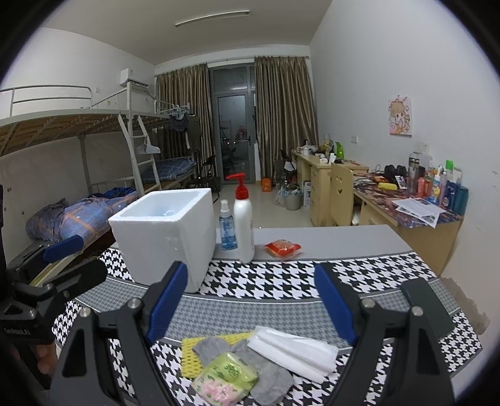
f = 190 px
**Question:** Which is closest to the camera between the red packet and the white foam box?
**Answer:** the white foam box

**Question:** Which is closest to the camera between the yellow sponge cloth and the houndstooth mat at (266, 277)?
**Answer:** the yellow sponge cloth

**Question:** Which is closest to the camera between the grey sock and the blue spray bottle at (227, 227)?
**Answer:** the grey sock

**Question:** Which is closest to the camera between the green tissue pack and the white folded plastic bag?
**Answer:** the green tissue pack

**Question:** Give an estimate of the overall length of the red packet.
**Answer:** 89 millimeters

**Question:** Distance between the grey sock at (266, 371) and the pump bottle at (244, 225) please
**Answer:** 280 millimeters

